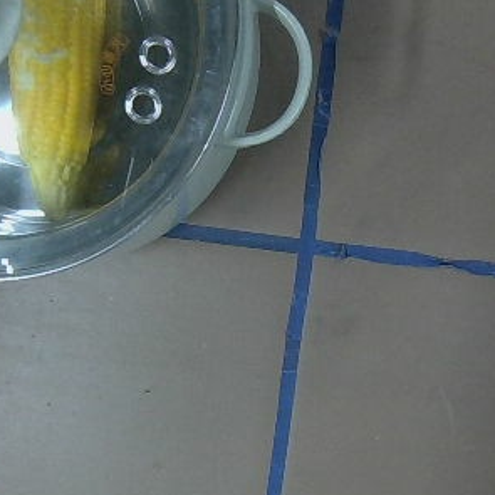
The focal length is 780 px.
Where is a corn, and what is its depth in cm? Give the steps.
Pixel: (56, 54)
Opposite edges: (10, 74), (98, 74)
Apparent span = 98 - 10 = 88 px
Physical span: about 4.2 cm
Distance from the camera = focal length * physical span / apparent span = 780 * 4.2 / 88 = 37.2 cm
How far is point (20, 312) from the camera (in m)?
0.509
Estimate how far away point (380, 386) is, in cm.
52.0
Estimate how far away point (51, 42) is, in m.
0.383
